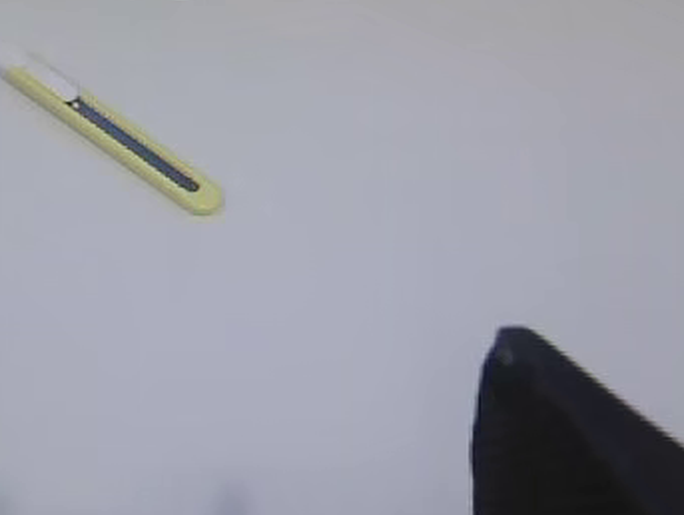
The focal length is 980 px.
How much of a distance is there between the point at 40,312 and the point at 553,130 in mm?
237

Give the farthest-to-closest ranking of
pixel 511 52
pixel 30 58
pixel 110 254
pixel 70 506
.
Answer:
pixel 511 52
pixel 30 58
pixel 110 254
pixel 70 506

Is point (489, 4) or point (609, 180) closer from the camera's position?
point (609, 180)

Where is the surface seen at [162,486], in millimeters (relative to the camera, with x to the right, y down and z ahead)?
(-61, 77, 338)

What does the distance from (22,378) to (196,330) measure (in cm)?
6.5

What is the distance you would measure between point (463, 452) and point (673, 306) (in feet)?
0.36

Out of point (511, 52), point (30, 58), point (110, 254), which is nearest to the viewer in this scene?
point (110, 254)

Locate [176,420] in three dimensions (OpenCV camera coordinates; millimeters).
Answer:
(-59, 57, 350)

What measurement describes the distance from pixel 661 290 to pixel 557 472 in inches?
12.82

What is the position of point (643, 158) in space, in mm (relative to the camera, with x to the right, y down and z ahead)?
(131, -44, 445)

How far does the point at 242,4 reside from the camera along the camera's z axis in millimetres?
469

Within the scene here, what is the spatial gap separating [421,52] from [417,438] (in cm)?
19.2

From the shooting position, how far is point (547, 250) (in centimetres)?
41.2

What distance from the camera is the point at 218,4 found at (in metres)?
0.47

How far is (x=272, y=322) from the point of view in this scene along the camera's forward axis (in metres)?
0.38

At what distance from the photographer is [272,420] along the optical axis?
0.35m

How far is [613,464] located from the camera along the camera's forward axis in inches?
3.61

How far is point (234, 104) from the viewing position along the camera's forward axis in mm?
433

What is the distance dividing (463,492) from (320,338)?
73 mm

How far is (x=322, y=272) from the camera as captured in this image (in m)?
0.39

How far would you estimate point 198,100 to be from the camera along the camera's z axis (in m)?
0.43

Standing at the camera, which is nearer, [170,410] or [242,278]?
[170,410]
